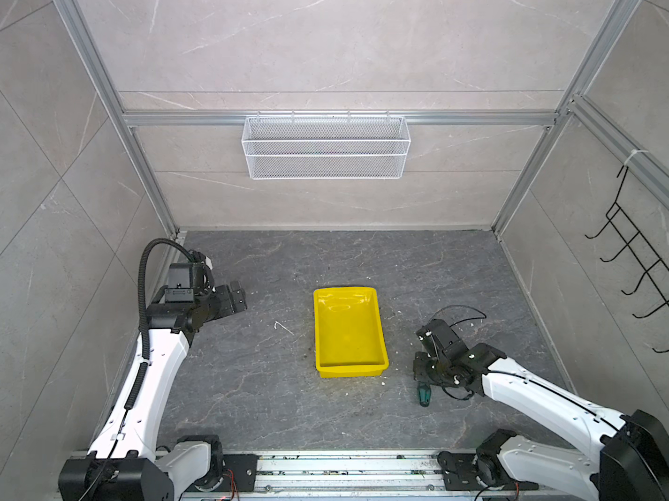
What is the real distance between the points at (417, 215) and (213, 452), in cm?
95.7
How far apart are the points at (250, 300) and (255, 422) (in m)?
0.354
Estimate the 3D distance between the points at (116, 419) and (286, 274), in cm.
71.2
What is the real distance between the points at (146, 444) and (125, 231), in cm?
74.4
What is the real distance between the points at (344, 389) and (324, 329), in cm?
19.1
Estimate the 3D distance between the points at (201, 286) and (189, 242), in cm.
62.4
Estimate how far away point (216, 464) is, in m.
0.666
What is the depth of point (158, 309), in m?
0.545
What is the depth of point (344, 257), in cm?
115.5
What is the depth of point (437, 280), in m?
1.094
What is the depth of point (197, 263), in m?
0.621
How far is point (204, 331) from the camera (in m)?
0.974
